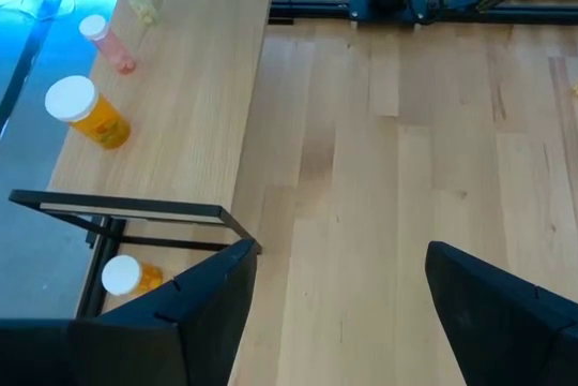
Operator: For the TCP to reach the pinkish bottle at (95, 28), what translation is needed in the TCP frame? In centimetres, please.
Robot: 23.0 centimeters to the left, 9.7 centimeters up, 28.9 centimeters forward
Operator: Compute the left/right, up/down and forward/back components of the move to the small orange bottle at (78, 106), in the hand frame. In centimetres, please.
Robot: 22.5 centimeters to the left, 2.5 centimeters up, 22.8 centimeters forward
